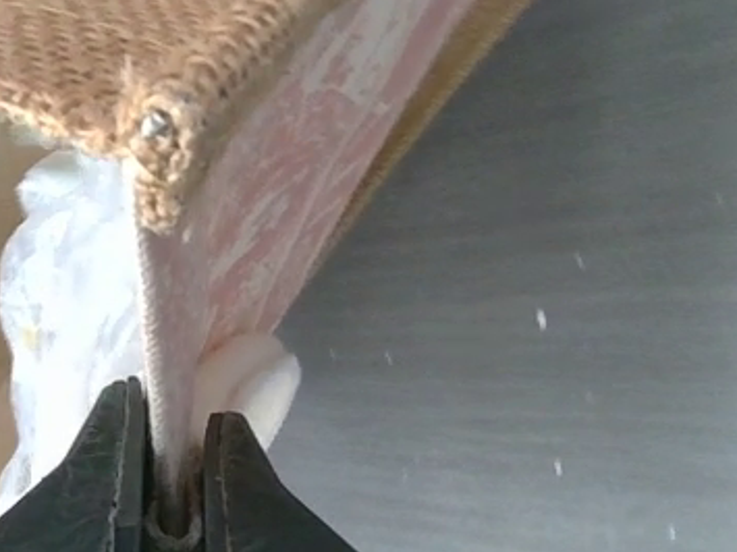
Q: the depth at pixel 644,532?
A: 37.3 cm
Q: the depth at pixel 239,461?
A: 11.3 cm
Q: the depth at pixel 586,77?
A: 39.1 cm
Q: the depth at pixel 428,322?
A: 43.5 cm
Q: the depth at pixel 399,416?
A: 44.4 cm
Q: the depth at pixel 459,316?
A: 42.5 cm
